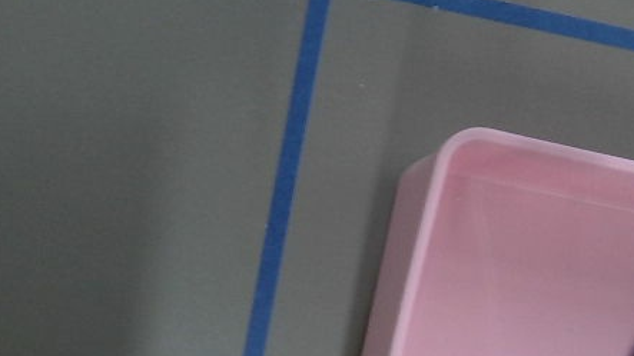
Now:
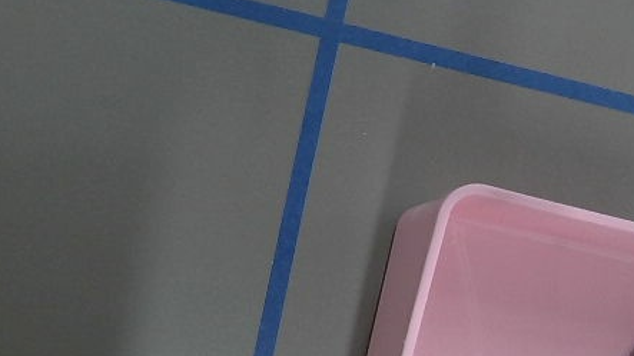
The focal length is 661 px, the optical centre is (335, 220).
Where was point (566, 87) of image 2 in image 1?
[579, 30]
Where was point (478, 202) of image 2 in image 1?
[481, 149]
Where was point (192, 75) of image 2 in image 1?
[175, 26]
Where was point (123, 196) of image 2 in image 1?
[107, 158]
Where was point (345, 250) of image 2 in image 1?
[344, 211]
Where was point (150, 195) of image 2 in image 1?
[135, 156]
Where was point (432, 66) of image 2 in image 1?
[433, 10]
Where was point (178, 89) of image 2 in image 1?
[160, 42]
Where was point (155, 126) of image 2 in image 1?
[137, 82]
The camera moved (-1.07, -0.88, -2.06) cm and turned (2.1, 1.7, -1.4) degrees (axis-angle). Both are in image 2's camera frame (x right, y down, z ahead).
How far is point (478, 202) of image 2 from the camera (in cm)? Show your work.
Match in image 1: (481, 149)
Lens distortion: small
Without the rotation = (481, 149) rotated by (-2.1, -1.7, 1.4) degrees = (462, 177)
Parallax in y = 177 - 202 = -25 px
Pixels from centre = 177 - 220 = -43 px
Depth = (focal length * move down - pixels from centre * move ahead) / parallax = (661 * (-0.88) - (-43) * (-2.06)) / (-25) = (-581.68 - 88.58) / (-25) = -670.26 / (-25) = 26.8 cm
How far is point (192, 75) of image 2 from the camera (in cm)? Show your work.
Match in image 1: (175, 26)
Lens distortion: small
Without the rotation = (175, 26) rotated by (-2.1, -1.7, 1.4) degrees = (160, 47)
Parallax in x = 160 - 192 = -32 px
Pixels from centre = 160 - 335 = -175 px
Depth = (focal length * move right - pixels from centre * move ahead) / parallax = (661 * (-1.07) - (-175) * (-2.06)) / (-32) = (-707.27 - 360.5) / (-32) = -1067.77 / (-32) = 33.4 cm
